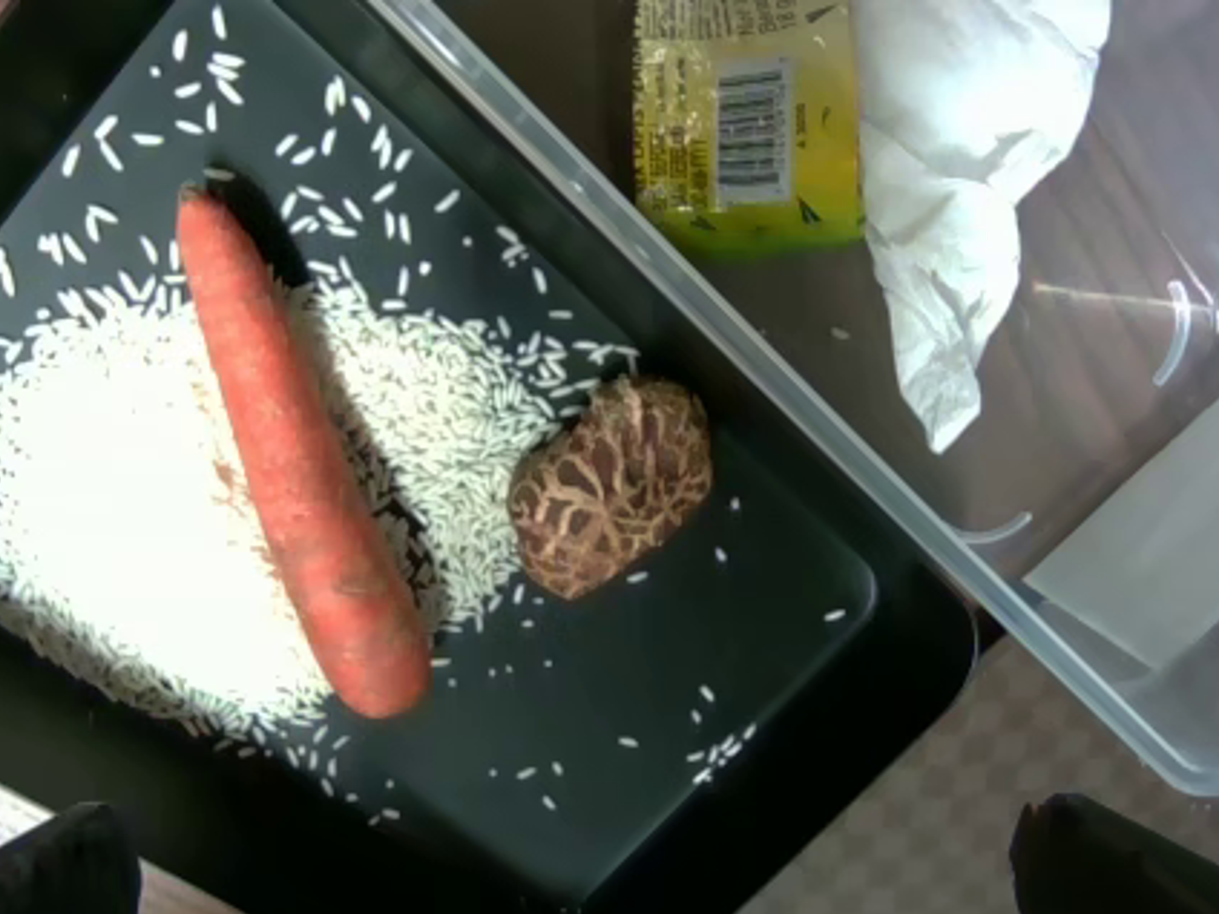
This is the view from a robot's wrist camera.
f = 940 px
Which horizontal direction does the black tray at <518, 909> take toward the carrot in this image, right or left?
left
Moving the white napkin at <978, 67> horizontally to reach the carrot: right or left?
left
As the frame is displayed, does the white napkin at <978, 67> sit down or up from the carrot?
up
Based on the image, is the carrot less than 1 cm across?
no
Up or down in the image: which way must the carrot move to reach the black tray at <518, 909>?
down
